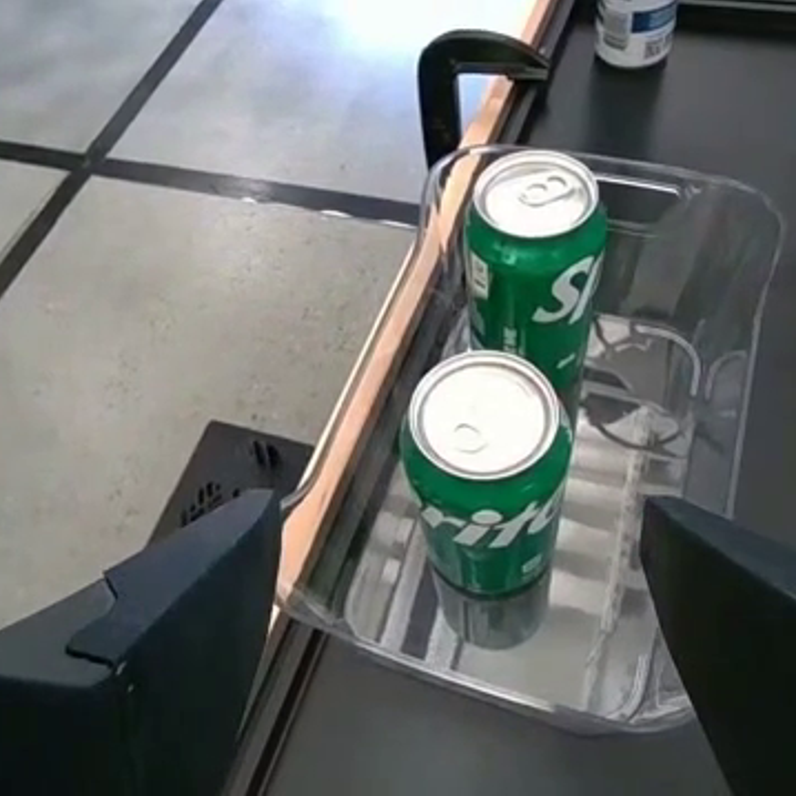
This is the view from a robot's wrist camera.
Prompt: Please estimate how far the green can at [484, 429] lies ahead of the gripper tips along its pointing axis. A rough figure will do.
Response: 144 mm

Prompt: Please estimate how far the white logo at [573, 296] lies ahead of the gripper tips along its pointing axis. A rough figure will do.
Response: 230 mm

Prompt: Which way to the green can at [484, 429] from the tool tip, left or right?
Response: right

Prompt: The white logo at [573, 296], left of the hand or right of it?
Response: right

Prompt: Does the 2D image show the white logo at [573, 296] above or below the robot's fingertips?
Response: above

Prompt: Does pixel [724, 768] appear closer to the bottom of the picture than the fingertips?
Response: yes

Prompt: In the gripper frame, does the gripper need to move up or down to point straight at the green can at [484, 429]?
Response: down

